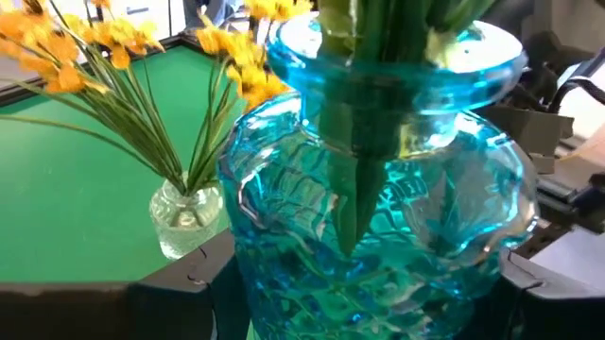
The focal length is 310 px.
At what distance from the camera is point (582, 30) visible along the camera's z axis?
0.663ft

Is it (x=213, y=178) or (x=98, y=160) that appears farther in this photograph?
(x=98, y=160)

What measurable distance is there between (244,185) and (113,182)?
1.407 feet

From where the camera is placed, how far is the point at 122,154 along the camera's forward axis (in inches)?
17.88

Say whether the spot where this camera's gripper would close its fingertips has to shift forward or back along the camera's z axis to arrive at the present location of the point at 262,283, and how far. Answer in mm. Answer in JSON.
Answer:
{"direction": "back", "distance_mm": 40}

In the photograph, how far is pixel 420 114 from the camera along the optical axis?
2.08 inches

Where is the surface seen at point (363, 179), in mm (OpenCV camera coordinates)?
(11, 1, 58)

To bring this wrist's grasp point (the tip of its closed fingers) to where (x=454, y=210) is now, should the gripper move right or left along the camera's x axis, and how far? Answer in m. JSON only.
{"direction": "right", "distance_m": 0.018}

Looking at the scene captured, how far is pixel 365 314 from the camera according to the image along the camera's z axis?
6.3 cm

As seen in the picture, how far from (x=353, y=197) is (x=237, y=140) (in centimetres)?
3.1

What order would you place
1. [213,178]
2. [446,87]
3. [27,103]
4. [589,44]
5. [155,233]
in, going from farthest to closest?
1. [27,103]
2. [155,233]
3. [213,178]
4. [589,44]
5. [446,87]

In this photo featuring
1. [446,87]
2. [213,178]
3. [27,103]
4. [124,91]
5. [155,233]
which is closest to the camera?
[446,87]

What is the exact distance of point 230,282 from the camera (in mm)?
73

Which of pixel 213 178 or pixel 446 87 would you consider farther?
pixel 213 178

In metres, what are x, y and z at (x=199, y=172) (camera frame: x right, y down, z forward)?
(-0.098, -0.001, 0.284)

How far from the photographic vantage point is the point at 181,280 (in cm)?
6.1

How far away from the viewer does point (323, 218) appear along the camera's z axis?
58 millimetres

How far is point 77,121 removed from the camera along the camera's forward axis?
476 millimetres

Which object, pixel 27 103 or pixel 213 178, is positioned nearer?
pixel 213 178

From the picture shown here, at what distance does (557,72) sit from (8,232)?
536 mm

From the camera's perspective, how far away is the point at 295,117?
0.230 ft

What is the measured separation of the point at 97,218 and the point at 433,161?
421mm

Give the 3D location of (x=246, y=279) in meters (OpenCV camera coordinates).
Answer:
(-0.014, 0.026, 0.074)

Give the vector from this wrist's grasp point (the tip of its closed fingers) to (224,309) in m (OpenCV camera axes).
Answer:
(-0.029, 0.012, -0.039)

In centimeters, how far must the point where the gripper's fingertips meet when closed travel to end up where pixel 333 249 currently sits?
5.2

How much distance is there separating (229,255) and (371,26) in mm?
57

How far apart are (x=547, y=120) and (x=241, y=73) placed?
0.741 ft
